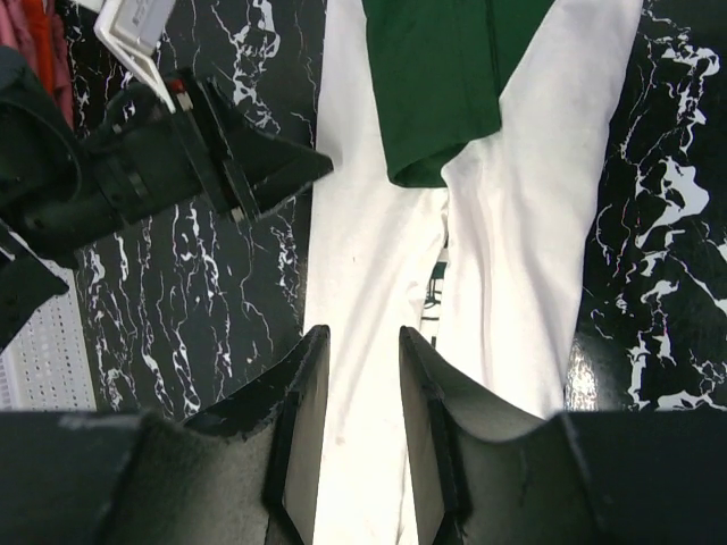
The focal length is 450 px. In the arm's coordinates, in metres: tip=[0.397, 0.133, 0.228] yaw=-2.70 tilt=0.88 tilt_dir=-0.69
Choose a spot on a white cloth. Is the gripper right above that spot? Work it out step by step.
White cloth: at (524, 182)
Going straight down, the gripper lands at: (491, 277)
Error right in the image ≈ 0.022 m
Error up in the image ≈ 0.068 m
Image right, in the arm's axes = (cos(yaw), sin(yaw)) = (cos(-2.70), sin(-2.70)) = (-0.904, -0.427)
Image up, in the arm's axes = (-sin(yaw), cos(yaw)) = (0.427, -0.904)
Move = error right · image right + error up · image up = 0.022 · (-0.904, -0.427) + 0.068 · (0.427, -0.904) = (0.009, -0.071) m
Target = tip + move = (0.397, 0.133) + (0.009, -0.071) = (0.406, 0.062) m
Length of the move = √(0.009² + (-0.071)²) = 0.072 m
Lined up (within 0.02 m)? 0.072 ≥ 0.02, so no
